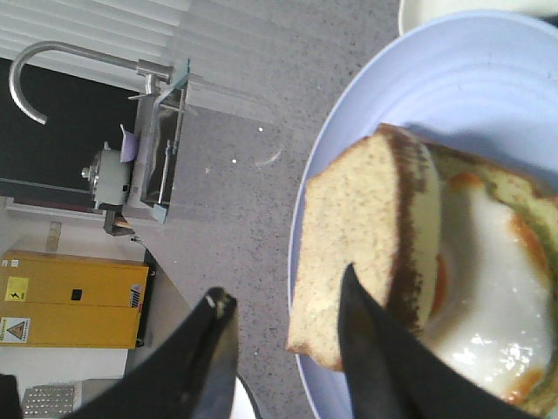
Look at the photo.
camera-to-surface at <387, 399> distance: 0.076 meters.
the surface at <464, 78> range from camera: 0.207 meters.
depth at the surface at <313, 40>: 0.387 meters.
